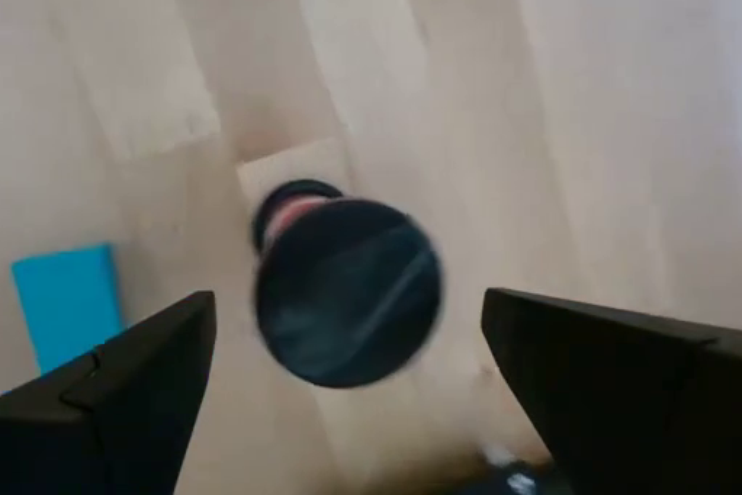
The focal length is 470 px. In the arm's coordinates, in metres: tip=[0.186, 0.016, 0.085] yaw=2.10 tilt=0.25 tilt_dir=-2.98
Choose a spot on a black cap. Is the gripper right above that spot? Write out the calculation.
Black cap: pixel (346, 292)
Going straight down, the gripper lands at: (358, 312)
Gap right in the picture ≈ -0.003 m
Gap up in the picture ≈ 0.005 m
Picture right, in the arm's axes = (cos(yaw), sin(yaw)) = (cos(2.10), sin(2.10)) = (-0.505, 0.863)
Picture up, in the arm's axes = (-sin(yaw), cos(yaw)) = (-0.863, -0.505)
Move = gap right × picture right + gap up × picture up = -0.003 × (-0.505, 0.863) + 0.005 × (-0.863, -0.505) = (-0.003, -0.005) m
New position = tip + move = (0.186, 0.016) + (-0.003, -0.005) = (0.183, 0.011) m
Distance to move = √((-0.003)² + (-0.005)²) = 0.006 m
Lined up (within 0.02 m)? 0.006 < 0.02, so yes
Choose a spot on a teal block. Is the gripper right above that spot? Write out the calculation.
Teal block: pixel (67, 305)
Going straight down, the gripper lands at: (358, 312)
Gap right in the picture ≈ -0.099 m
Gap up in the picture ≈ -0.020 m
Picture right, in the arm's axes = (cos(yaw), sin(yaw)) = (cos(2.10), sin(2.10)) = (-0.505, 0.863)
Picture up, in the arm's axes = (-sin(yaw), cos(yaw)) = (-0.863, -0.505)
Move = gap right × picture right + gap up × picture up = -0.099 × (-0.505, 0.863) + (-0.020) × (-0.863, -0.505) = (0.067, -0.075) m
New position = tip + move = (0.186, 0.016) + (0.067, -0.075) = (0.253, -0.059) m
Distance to move = √(0.067² + (-0.075)²) = 0.101 m
Lined up (within 0.02 m)? 0.101 ≥ 0.02, so no
